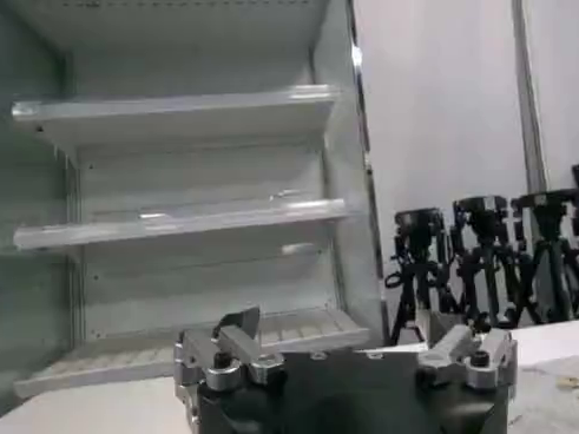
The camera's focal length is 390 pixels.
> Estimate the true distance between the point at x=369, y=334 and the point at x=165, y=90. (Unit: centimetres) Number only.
113.7
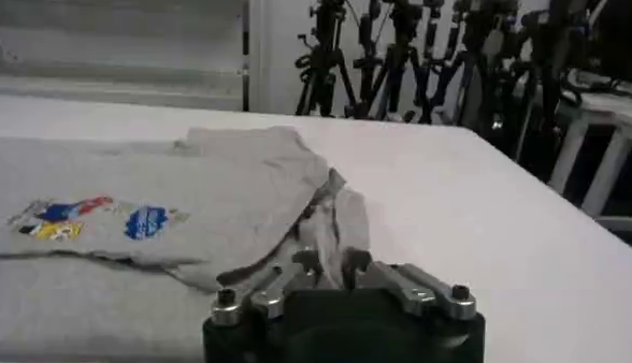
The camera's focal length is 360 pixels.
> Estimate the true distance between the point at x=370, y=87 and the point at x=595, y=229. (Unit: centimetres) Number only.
91.6
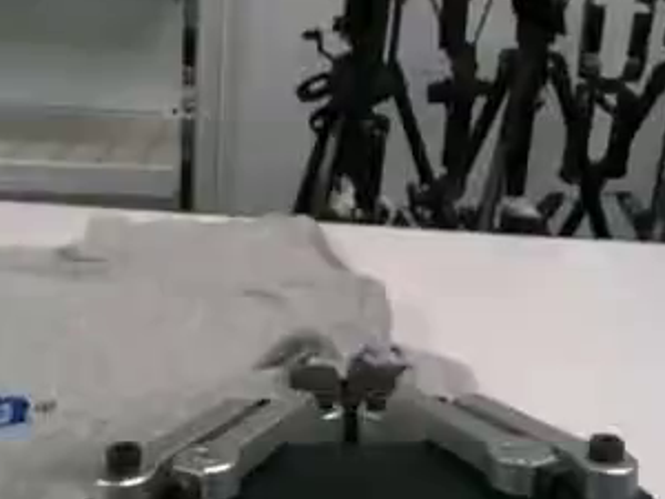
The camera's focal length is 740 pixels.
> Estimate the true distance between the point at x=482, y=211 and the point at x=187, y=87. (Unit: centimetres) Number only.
50.7
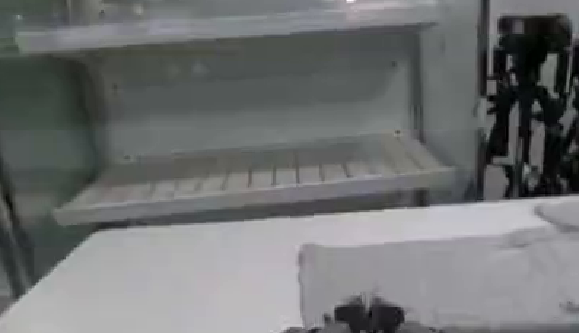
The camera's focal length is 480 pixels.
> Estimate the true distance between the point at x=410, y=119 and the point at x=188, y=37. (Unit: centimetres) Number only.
69.6
